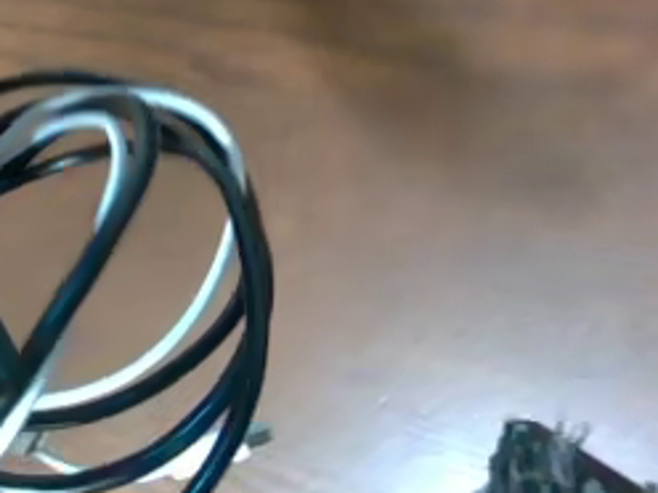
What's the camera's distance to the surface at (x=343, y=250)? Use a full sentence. The depth of the surface at (x=343, y=250) is 321 mm.
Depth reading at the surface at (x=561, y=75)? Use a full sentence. The camera depth at the surface at (x=561, y=75) is 287 mm.
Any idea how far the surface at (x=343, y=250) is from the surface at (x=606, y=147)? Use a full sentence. Measured in 3D, the distance from the surface at (x=343, y=250) to the surface at (x=606, y=147) is 92 mm.
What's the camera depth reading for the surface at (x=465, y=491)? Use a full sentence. The surface at (x=465, y=491) sits 303 mm from the camera.
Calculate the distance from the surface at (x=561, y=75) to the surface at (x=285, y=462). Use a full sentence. The distance separating the surface at (x=561, y=75) and the surface at (x=285, y=462) is roughly 168 mm.
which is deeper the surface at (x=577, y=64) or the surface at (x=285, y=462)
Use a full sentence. In this photo, of the surface at (x=577, y=64) and the surface at (x=285, y=462), the more distant one is the surface at (x=285, y=462).
